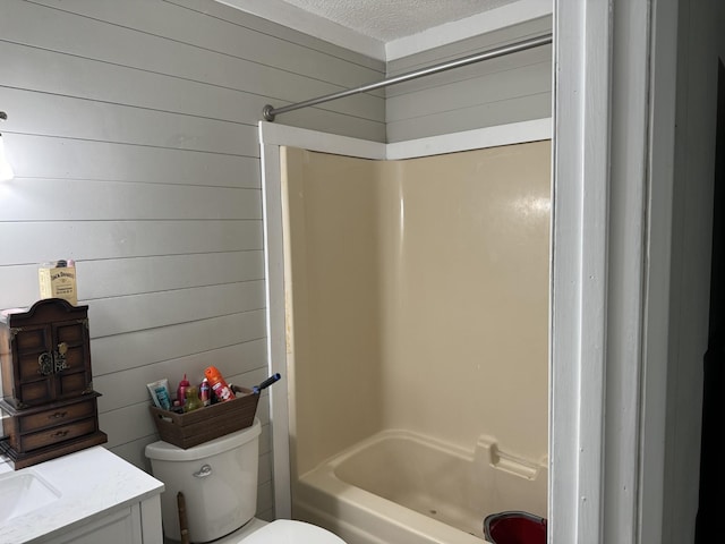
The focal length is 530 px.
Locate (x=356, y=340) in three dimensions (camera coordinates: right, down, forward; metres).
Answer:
(-0.03, 0.34, 2.62)

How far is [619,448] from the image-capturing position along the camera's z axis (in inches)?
25.0

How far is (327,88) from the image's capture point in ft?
8.11

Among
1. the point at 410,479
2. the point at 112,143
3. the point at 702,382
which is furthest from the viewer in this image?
the point at 410,479

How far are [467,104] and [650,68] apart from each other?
198 cm

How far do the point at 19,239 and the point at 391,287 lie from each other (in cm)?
169

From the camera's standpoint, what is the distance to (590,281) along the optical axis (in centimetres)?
64

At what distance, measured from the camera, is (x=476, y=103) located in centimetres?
246

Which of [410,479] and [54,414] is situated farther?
[410,479]

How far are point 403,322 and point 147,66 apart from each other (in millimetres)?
1642

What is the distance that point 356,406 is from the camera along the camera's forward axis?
2627 millimetres

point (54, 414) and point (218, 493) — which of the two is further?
point (218, 493)

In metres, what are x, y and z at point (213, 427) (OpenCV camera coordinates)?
(-0.51, 0.53, 1.82)

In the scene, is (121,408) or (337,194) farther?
(337,194)

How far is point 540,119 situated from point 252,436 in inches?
67.5

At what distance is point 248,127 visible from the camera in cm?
213

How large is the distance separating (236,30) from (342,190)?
82cm

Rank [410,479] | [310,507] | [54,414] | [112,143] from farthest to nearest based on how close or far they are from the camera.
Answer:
[410,479], [310,507], [112,143], [54,414]

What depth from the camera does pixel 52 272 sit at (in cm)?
148

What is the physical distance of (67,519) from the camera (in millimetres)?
1176

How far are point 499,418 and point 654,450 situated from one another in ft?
6.10

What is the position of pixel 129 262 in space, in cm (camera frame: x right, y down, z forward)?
(-78, -3, 179)

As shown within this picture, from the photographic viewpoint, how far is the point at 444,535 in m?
1.83
